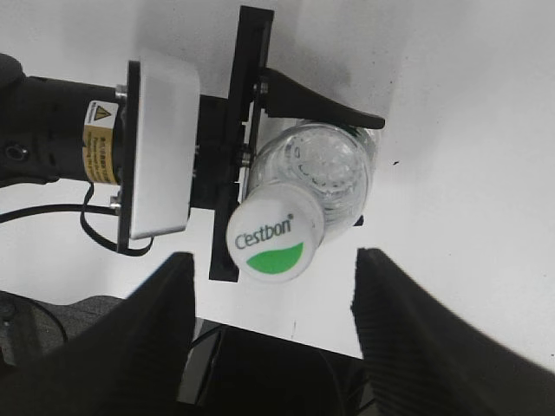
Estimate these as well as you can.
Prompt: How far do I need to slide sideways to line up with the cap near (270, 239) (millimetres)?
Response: left by 1 millimeter

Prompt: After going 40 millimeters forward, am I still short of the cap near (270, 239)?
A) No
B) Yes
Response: A

